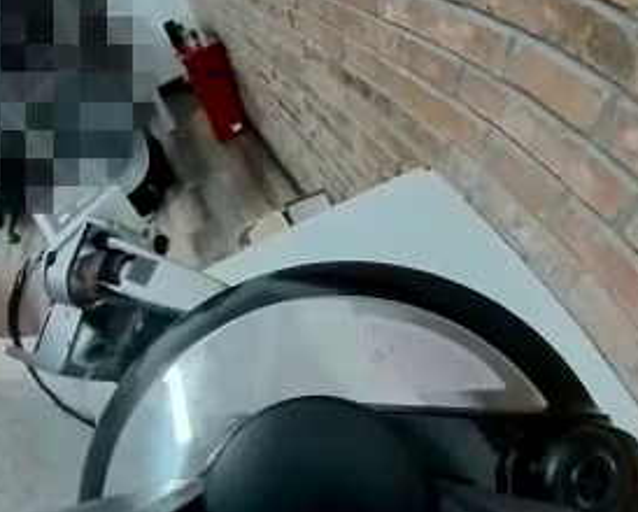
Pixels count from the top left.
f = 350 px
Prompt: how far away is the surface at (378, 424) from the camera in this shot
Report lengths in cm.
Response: Roughly 9.1 cm.

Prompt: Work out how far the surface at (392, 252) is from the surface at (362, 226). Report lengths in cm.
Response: Roughly 6.0 cm.

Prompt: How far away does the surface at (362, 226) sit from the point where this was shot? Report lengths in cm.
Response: Roughly 49.2 cm.

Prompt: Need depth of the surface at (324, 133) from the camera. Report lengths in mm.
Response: Roughly 932 mm.

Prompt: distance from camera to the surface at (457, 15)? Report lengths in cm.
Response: Roughly 34.9 cm.

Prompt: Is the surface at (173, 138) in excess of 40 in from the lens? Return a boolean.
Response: True

